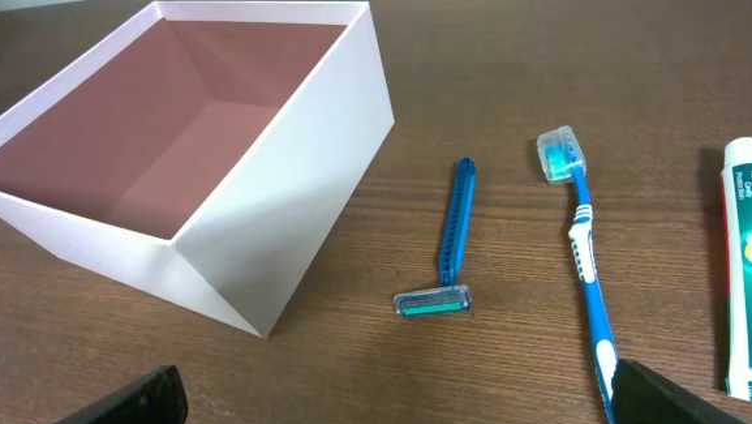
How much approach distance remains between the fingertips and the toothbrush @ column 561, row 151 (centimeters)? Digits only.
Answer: 18.6
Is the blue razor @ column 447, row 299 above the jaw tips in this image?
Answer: yes
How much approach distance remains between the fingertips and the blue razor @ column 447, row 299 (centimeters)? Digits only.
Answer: 11.1
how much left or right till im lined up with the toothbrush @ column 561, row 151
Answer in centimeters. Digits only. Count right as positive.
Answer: 10.6
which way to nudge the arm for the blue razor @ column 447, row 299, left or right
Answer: right
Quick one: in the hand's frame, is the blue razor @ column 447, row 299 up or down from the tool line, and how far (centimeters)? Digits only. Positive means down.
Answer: 4.9
